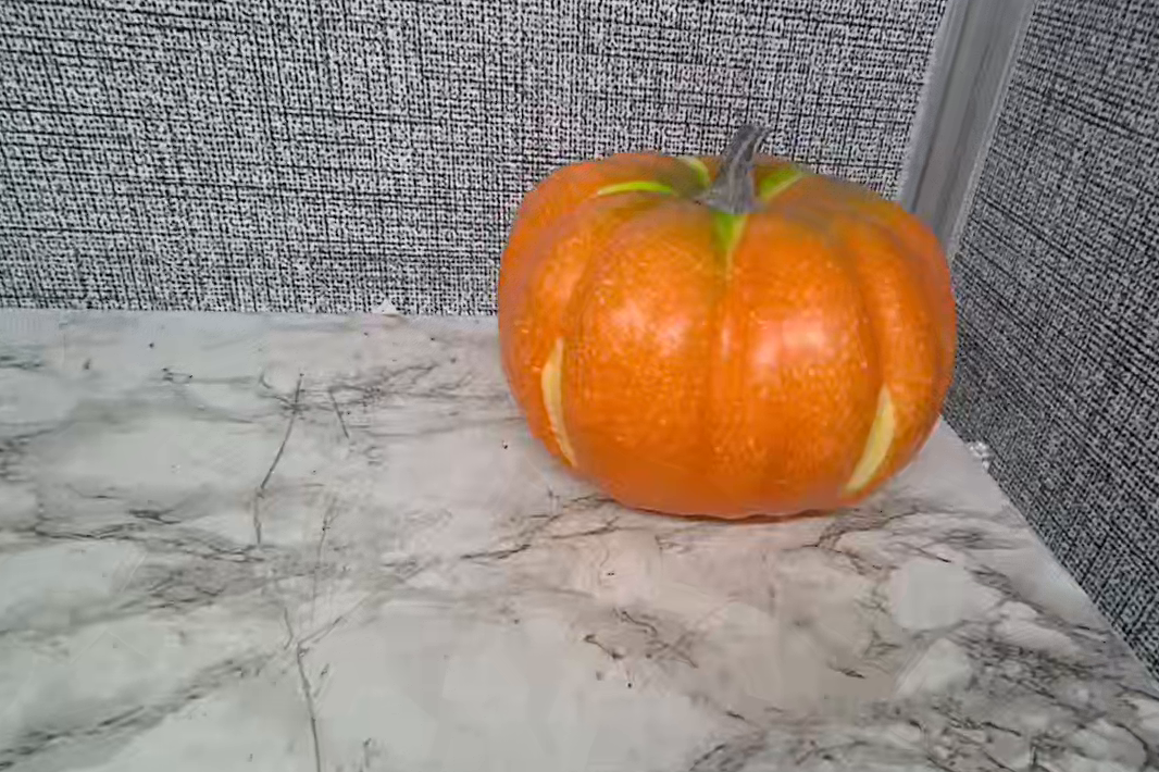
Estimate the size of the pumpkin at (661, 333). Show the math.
Real span ≈ 19.3 cm
Edge pixels: (502, 354), (952, 296)
Span in pixels = sqrt((952 - 502)^2 + (354 - 296)^2) = 454 px
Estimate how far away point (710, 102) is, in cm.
47.8
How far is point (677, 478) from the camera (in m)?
0.303
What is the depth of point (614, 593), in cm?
31.9
